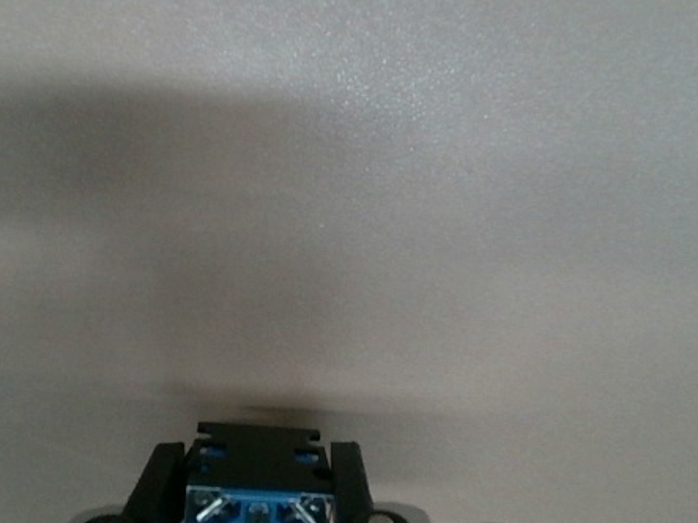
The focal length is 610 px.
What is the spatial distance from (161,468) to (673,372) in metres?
0.148

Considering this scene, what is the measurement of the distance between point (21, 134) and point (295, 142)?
0.067 m

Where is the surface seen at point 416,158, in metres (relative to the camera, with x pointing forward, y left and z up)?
(0.158, -0.017, 0.026)

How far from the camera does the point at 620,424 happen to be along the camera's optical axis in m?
0.189

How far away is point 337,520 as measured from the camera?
0.410 ft

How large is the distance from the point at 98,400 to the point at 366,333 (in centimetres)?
7.5

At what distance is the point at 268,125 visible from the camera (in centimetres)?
15.0

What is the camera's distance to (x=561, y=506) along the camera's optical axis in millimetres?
193

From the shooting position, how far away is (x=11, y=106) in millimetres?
138

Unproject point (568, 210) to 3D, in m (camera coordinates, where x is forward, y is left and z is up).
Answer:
(0.169, -0.058, 0.014)

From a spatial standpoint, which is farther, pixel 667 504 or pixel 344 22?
pixel 667 504

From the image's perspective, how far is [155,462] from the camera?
14.4cm

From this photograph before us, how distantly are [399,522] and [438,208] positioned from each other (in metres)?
0.079

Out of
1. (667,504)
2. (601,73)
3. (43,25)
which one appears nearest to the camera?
(43,25)

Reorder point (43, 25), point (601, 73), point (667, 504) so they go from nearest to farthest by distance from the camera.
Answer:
point (43, 25) → point (601, 73) → point (667, 504)

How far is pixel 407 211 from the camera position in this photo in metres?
0.161

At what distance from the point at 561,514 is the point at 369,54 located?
0.149m

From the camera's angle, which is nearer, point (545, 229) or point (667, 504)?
point (545, 229)

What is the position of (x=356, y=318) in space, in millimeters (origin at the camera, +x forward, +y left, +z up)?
(166, -2, -16)

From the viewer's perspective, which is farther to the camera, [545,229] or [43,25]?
[545,229]

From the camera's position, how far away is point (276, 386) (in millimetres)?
168

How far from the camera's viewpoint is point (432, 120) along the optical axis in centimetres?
15.6

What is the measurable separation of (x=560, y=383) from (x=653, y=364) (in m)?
0.028
